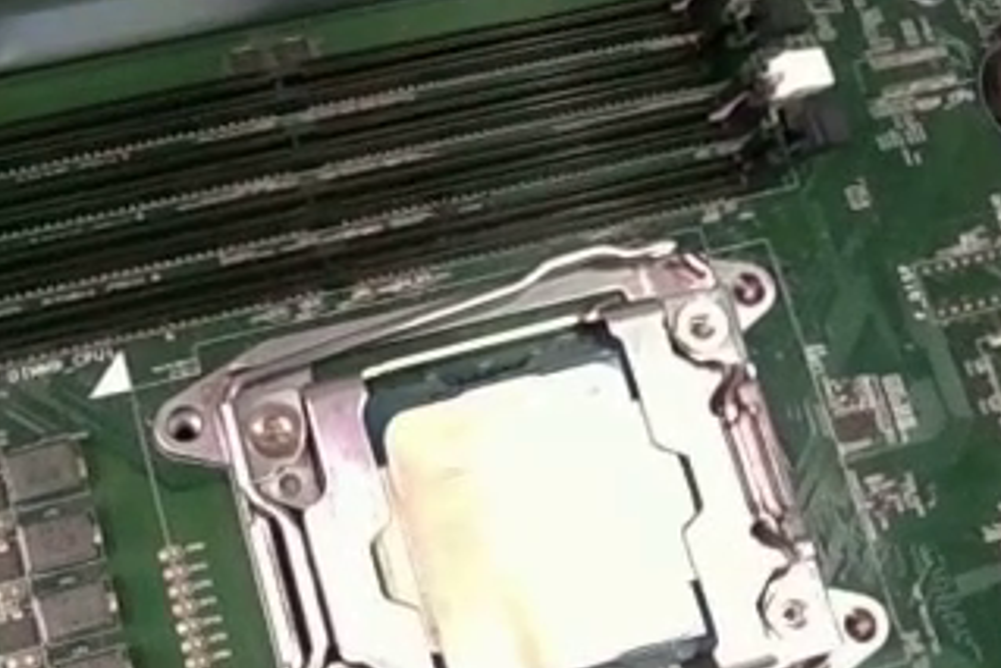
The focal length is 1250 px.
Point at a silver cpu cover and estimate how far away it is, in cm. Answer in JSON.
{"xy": [503, 537], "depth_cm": 18.4}
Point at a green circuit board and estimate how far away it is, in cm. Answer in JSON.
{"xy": [999, 305], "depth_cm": 20.9}
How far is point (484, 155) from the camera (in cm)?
20.1
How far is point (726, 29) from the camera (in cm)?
20.0
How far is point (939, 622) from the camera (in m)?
0.196
